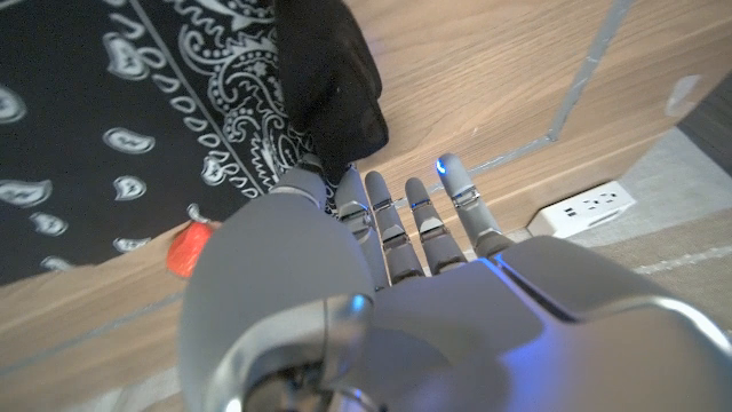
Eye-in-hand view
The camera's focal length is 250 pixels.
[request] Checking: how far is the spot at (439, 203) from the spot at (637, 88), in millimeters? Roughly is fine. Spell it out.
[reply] two hundred twenty-eight millimetres
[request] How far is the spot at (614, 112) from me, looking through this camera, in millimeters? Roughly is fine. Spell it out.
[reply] two hundred ninety-three millimetres
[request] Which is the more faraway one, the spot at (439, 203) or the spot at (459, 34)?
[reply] the spot at (439, 203)
